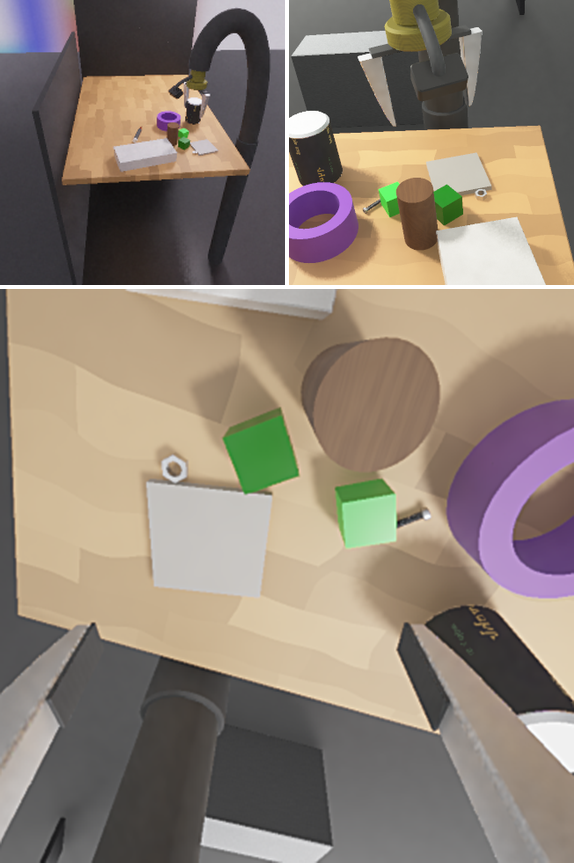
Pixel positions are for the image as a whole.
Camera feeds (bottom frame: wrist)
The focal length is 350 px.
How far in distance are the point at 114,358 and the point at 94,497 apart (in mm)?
94

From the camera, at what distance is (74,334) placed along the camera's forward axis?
7.67 inches

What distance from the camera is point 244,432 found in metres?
0.195

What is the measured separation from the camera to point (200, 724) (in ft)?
1.066

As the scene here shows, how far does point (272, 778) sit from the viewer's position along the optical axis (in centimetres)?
164.6

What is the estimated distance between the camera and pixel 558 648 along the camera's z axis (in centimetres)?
33.8

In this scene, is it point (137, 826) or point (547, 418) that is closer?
point (547, 418)

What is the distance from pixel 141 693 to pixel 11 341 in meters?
1.702

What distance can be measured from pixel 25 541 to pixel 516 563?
355 millimetres

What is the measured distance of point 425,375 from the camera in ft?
0.452

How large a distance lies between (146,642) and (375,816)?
2.520 m

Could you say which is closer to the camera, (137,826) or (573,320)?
(573,320)

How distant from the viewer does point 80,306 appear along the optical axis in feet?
0.617

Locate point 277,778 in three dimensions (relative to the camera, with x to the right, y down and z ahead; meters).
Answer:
(-0.053, 0.955, 1.656)

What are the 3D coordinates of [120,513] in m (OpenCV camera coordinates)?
(-0.128, -0.047, 0.255)

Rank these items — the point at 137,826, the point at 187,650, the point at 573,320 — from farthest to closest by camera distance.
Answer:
the point at 187,650 > the point at 137,826 > the point at 573,320

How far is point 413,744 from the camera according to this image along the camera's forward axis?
186.6cm
